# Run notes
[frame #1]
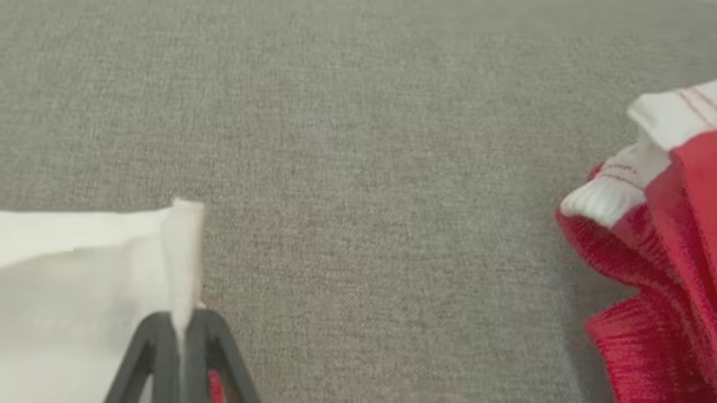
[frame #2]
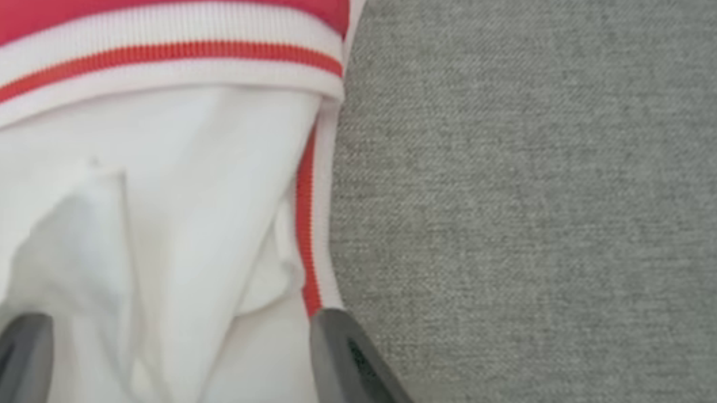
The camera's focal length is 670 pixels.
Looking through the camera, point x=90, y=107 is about 5.1 in away.
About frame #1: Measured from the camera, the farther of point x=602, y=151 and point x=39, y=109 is point x=602, y=151.
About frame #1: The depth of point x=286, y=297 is 7.5 in.
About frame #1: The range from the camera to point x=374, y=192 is 9.0 in.
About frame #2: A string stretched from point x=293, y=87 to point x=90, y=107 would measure 1.6 in.
